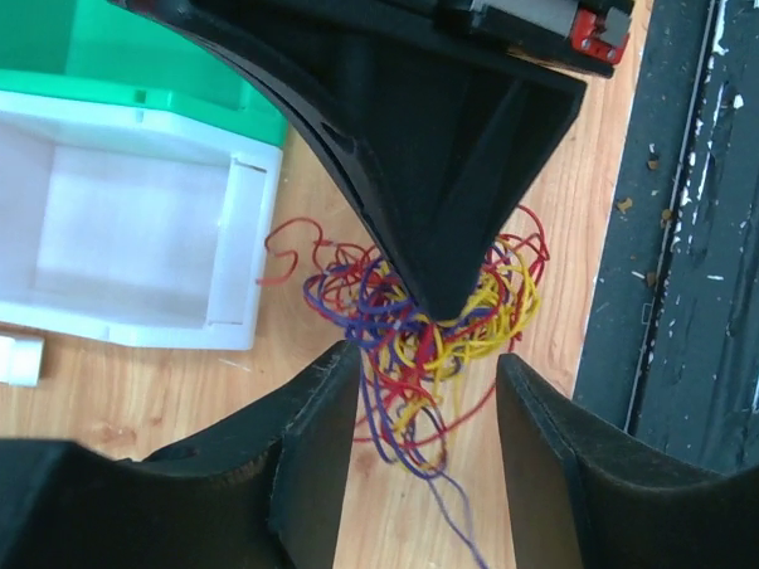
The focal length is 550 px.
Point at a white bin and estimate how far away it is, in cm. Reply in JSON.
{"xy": [91, 210], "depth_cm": 36.0}
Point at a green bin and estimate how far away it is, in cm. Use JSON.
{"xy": [39, 40], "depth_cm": 33.8}
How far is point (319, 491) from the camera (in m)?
0.099
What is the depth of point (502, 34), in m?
0.103
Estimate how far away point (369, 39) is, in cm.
10.2
